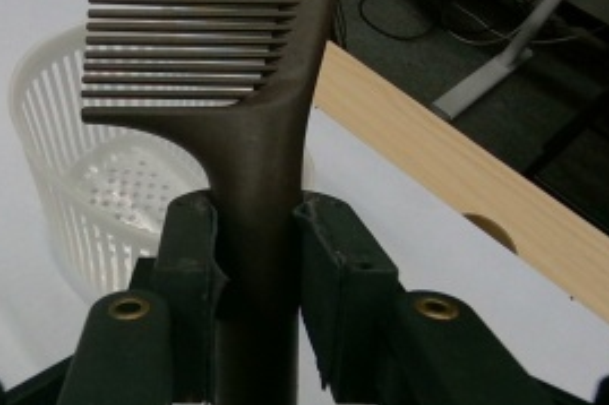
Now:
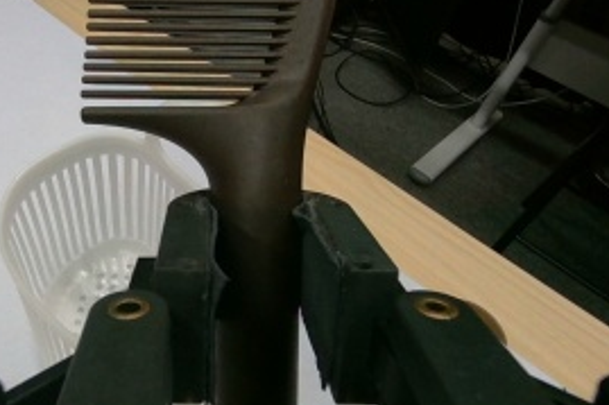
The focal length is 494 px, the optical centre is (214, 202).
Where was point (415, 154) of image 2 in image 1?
[436, 92]
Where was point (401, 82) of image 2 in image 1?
[428, 16]
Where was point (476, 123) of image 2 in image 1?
[503, 61]
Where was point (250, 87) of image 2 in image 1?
moved
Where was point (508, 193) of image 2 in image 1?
[529, 135]
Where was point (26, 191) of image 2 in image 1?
[37, 69]
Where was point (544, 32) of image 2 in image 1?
out of view
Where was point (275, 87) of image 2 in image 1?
moved
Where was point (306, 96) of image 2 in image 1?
on the gripper
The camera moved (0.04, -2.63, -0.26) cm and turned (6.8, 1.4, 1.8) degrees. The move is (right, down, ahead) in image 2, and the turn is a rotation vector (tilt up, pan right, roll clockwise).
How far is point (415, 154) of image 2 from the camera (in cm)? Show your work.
In image 1: (436, 92)
Lens distortion: small
Corrected for the turn = (436, 92) rotated by (-6.8, -1.4, -1.8) degrees = (415, 147)
Disparity in y = 147 - 154 = -7 px, too small to triangulate
Estimated depth ~ 148.1 cm
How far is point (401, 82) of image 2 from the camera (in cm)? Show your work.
In image 1: (428, 16)
Lens distortion: small
Corrected for the turn = (428, 16) rotated by (-6.8, -1.4, -1.8) degrees = (402, 76)
Disparity in y = 76 - 82 = -6 px, too small to triangulate
Estimated depth ~ 173.1 cm
